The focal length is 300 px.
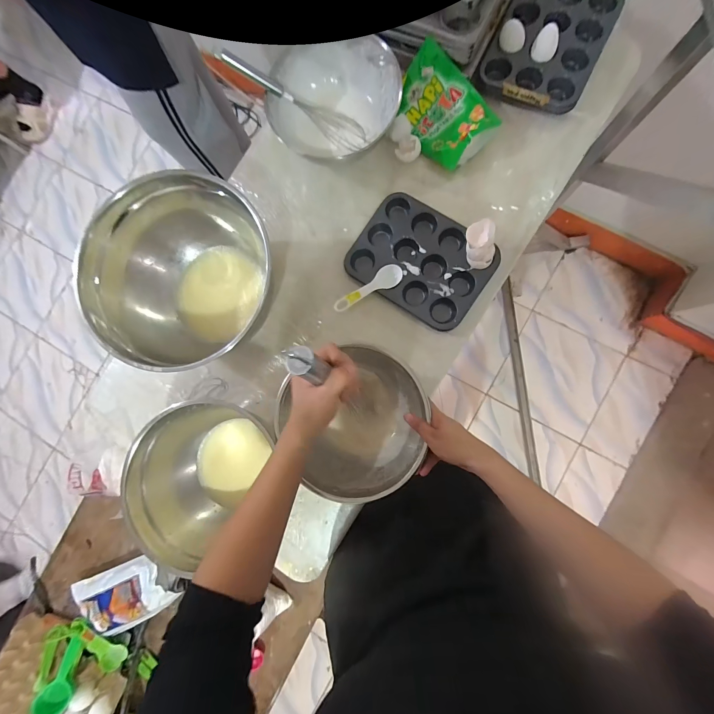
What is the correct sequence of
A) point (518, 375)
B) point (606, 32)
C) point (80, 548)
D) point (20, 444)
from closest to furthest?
point (606, 32) → point (80, 548) → point (518, 375) → point (20, 444)

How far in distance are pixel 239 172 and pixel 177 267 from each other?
0.244 meters

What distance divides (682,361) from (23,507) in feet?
9.313

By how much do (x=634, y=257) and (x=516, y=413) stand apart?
715 mm

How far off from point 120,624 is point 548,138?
1312mm

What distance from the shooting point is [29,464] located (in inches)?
54.19

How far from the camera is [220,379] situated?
58.5cm

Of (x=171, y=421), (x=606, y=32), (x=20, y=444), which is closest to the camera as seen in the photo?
(x=171, y=421)

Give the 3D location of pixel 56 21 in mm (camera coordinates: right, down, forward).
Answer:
(-732, -818, 730)

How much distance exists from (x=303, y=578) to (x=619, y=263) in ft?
4.906

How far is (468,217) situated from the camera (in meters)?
0.579

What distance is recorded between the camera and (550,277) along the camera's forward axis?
1.227m

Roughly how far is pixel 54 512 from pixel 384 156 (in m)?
2.000

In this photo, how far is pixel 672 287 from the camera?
1051 millimetres

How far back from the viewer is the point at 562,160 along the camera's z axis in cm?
55.5

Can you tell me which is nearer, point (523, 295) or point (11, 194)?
point (523, 295)

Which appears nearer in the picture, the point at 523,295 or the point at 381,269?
the point at 381,269

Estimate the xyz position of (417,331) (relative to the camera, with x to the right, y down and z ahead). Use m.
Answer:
(0.115, -0.048, 0.569)

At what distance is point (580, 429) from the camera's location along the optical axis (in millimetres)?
1179

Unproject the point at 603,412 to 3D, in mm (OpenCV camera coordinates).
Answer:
(964, 217, 1172)

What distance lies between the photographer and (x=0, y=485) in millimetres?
1379

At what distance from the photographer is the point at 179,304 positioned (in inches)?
24.36

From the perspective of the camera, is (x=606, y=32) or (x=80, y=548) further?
(x=80, y=548)
